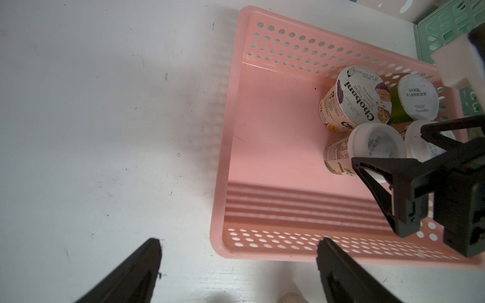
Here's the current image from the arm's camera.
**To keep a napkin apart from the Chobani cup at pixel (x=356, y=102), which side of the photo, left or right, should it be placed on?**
left

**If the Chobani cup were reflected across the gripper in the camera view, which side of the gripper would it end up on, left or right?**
left

